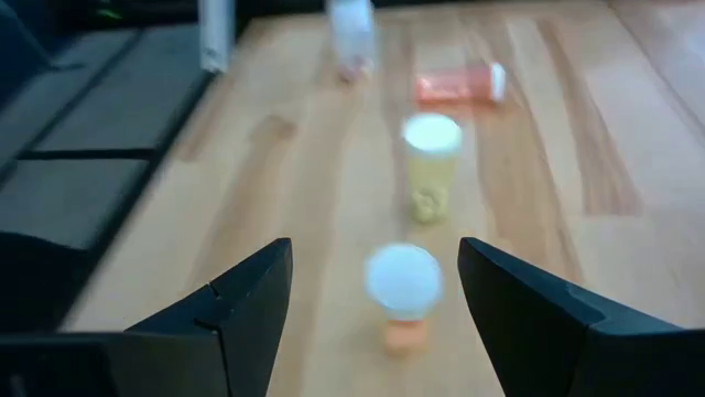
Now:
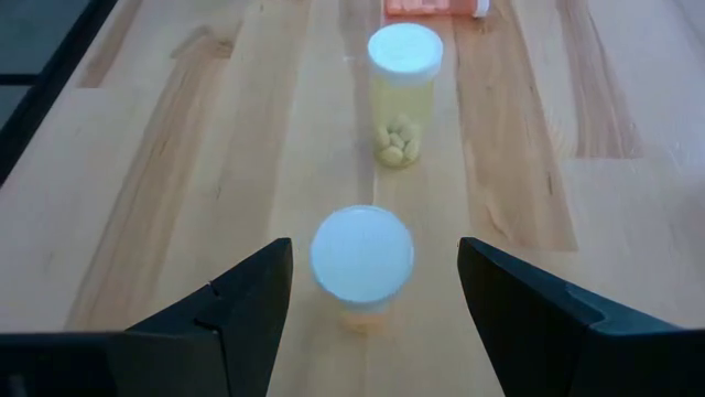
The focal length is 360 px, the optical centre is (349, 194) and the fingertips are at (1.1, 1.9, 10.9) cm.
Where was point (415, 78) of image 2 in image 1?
[441, 154]
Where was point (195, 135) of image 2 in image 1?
[266, 199]
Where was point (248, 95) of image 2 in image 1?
[307, 168]
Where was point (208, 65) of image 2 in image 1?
[276, 145]
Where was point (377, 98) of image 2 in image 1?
[411, 168]
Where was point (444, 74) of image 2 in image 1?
[466, 149]
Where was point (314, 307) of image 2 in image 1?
[362, 336]
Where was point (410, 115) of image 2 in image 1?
[438, 181]
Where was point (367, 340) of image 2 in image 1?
[406, 362]
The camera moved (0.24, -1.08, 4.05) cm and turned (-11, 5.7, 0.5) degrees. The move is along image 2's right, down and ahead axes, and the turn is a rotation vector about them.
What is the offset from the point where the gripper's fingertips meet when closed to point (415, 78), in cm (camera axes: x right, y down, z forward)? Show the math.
Same point in image 1: (441, 154)
Lens distortion: small, but the point shifts too little to triangulate reliably
Estimated depth ~ 12.7 cm
Right of the camera = (x - centre x) * depth / focal length = (415 - 349) * 12.7 / 360 = 2.3 cm
Down from the camera = (y - centre y) * depth / focal length = (78 - 194) * 12.7 / 360 = -4.1 cm
Offset = (right, down, depth) - fingertips = (2.3, -4.1, 12.7) - (1.1, 1.9, 10.9) = (1.2, -6.0, 1.8) cm
Would closing now pinch that exact spot? no
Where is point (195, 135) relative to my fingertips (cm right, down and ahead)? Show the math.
Same point in image 1: (266, 199)
Lens distortion: small
With the camera's turn undone = (266, 199) rotated by (11, -5.7, -0.5) degrees = (225, 129)
Disparity in x = 225 - 195 = 30 px
Pixels from centre = 225 - 349 = -124 px
Depth = (focal length * move right - pixels from centre * move ahead) / disparity = (360 * 0.24 - (-124) * 4.05) / 30 = (86.4 - (-502.2)) / 30 = 588.6 / 30 = 19.6 cm
Right of the camera = (x - centre x) * depth / focal length = (195 - 349) * 19.6 / 360 = -8.4 cm
Down from the camera = (y - centre y) * depth / focal length = (135 - 194) * 19.6 / 360 = -3.2 cm
Offset = (right, down, depth) - fingertips = (-8.4, -3.2, 19.6) - (1.1, 1.9, 10.9) = (-9.5, -5.1, 8.7) cm
Would closing now pinch that exact spot? no
